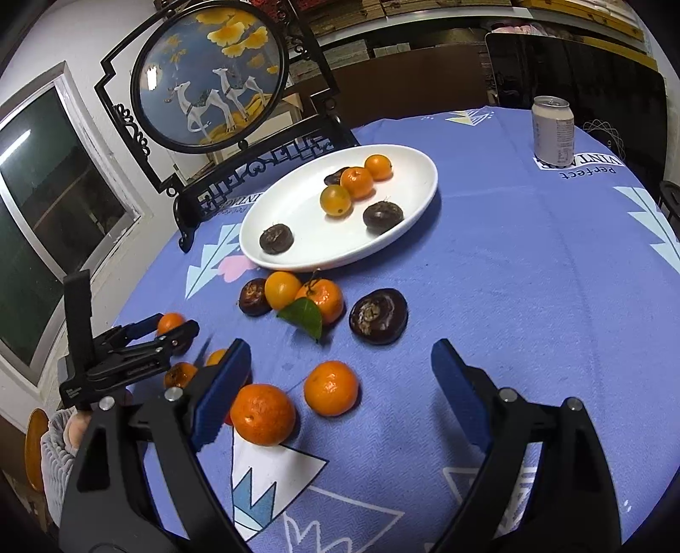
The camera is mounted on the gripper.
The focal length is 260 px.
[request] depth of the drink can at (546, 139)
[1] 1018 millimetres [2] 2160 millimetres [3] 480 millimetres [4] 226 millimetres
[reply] 4
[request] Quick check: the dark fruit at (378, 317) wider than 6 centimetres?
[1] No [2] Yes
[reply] 1
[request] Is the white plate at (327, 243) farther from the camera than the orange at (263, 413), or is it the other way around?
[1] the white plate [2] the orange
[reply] 1
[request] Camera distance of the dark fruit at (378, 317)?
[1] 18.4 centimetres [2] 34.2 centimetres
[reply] 1
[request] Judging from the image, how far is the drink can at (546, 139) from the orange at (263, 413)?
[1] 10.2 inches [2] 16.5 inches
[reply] 2
